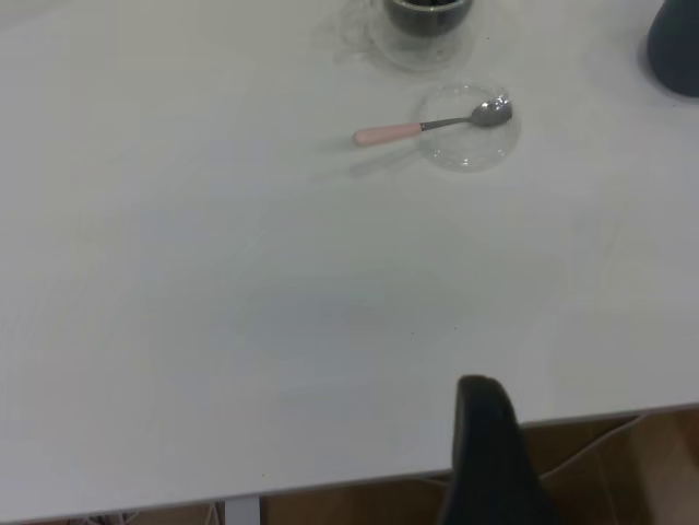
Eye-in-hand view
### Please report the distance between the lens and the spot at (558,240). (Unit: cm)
Depth: 51.6 cm.

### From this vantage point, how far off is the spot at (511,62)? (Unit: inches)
23.3 in.

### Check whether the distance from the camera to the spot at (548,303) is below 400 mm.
no

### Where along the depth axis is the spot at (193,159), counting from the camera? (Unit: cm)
That's 55.5 cm.

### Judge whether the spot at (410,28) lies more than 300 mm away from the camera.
yes

